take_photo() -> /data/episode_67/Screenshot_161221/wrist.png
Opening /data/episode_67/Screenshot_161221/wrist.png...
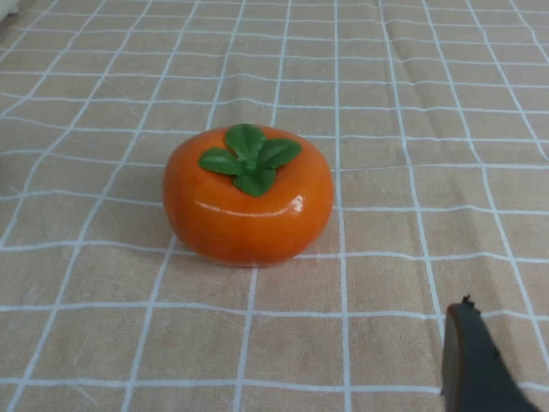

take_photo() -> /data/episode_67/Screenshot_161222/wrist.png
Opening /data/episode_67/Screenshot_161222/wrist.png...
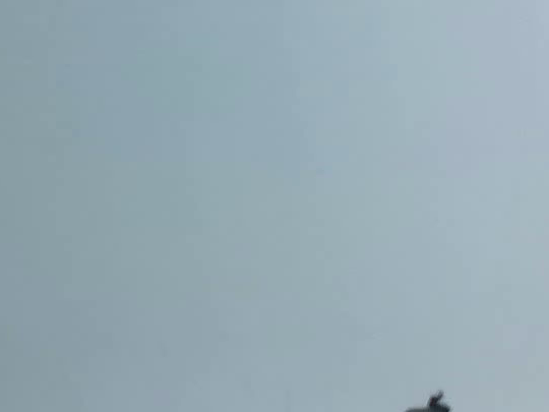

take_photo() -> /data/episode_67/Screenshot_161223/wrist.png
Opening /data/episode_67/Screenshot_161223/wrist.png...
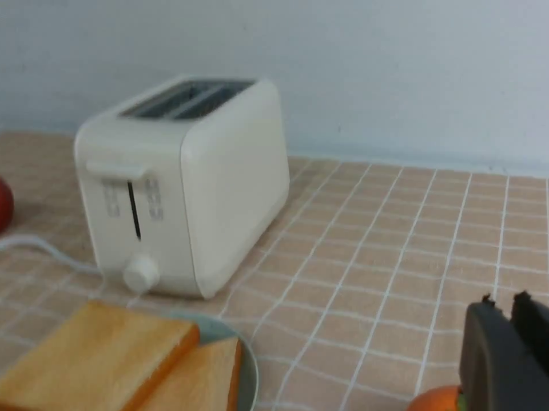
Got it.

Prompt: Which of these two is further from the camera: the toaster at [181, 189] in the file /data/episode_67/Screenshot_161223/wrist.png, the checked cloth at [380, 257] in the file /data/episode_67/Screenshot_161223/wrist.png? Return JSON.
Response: {"value": "checked cloth"}

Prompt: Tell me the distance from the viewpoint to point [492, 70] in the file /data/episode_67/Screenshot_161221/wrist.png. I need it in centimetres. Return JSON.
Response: {"value_cm": 43.6}

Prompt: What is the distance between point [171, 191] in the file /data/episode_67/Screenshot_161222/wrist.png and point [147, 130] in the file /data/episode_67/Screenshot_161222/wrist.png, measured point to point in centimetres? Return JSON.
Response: {"value_cm": 4.8}

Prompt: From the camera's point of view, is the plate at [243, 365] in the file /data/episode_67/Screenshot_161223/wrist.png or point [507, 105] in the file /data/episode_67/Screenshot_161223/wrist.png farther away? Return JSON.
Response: {"value": "point [507, 105] in the file /data/episode_67/Screenshot_161223/wrist.png"}

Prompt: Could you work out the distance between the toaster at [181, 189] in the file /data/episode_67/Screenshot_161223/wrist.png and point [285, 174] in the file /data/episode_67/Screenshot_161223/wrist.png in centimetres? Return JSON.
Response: {"value_cm": 21.9}

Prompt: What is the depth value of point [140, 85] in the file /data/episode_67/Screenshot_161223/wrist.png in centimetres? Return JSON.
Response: {"value_cm": 94.9}

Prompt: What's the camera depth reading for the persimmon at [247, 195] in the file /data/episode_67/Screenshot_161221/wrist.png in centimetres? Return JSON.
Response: {"value_cm": 24.6}

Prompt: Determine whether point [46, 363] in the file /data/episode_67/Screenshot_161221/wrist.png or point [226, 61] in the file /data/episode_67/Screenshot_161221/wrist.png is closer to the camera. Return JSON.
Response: {"value": "point [46, 363] in the file /data/episode_67/Screenshot_161221/wrist.png"}

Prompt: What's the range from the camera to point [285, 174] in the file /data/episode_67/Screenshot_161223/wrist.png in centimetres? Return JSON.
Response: {"value_cm": 63.5}

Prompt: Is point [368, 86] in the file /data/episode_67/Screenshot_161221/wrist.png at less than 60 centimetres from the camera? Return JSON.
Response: {"value": true}

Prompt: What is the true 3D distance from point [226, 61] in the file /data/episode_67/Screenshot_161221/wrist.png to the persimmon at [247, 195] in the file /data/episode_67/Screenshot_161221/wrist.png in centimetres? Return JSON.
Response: {"value_cm": 24.7}

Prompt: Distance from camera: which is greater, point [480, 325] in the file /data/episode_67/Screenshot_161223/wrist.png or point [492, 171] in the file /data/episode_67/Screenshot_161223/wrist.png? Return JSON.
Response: {"value": "point [492, 171] in the file /data/episode_67/Screenshot_161223/wrist.png"}

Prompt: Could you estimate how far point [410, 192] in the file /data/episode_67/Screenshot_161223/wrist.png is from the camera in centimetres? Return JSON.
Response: {"value_cm": 69.2}

